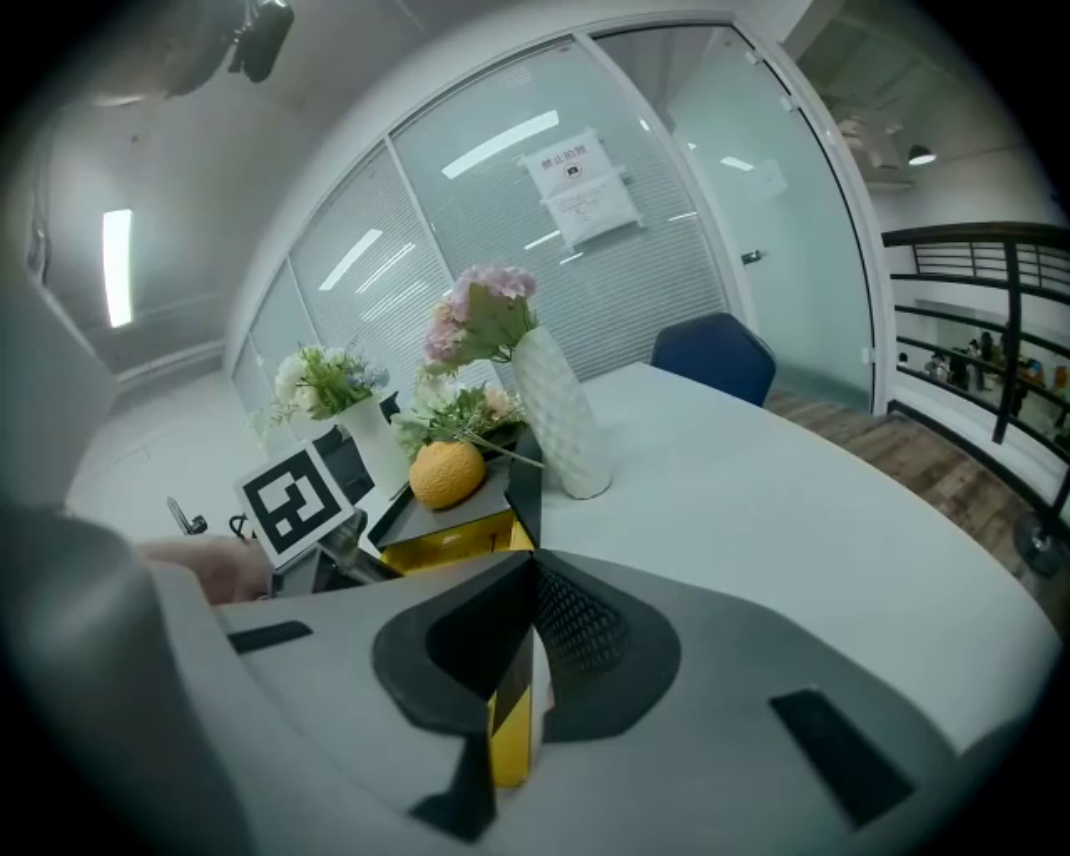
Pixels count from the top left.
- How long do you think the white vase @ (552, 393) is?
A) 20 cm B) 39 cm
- A
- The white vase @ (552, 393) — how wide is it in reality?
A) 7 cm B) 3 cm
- A
